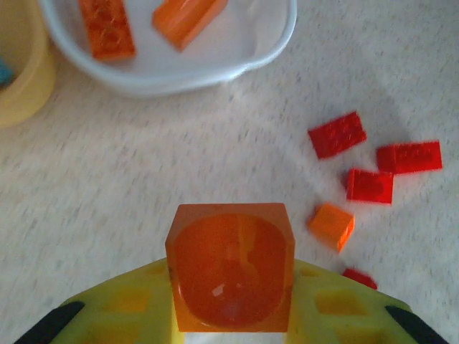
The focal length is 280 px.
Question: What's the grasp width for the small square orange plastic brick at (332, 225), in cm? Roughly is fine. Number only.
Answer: 4

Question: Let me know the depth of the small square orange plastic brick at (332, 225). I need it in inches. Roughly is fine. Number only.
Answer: 10

